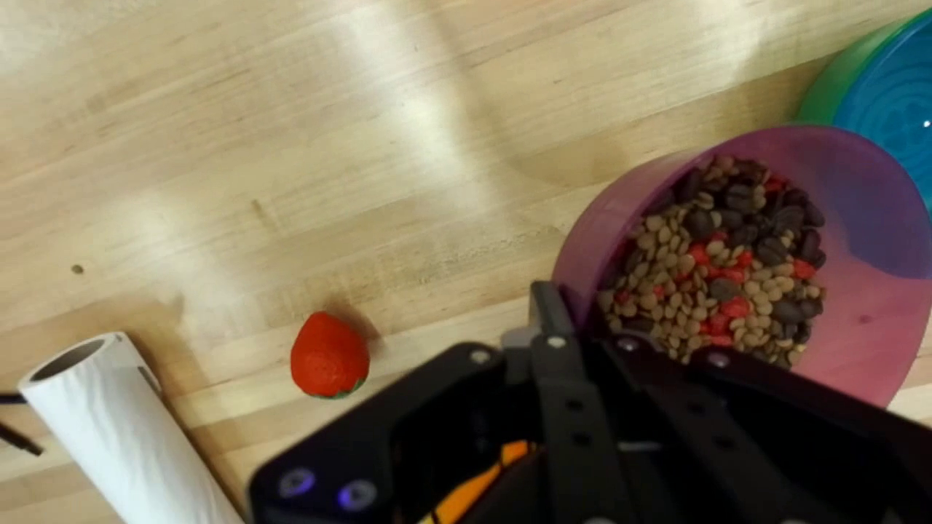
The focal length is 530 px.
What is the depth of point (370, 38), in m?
0.260
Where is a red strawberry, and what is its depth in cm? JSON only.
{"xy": [330, 356], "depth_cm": 29.3}
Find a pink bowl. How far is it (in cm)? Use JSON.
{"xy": [871, 342], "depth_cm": 17.8}
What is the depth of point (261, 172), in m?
0.289
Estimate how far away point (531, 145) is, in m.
0.277
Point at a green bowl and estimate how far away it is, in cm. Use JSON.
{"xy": [829, 94], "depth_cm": 22.6}
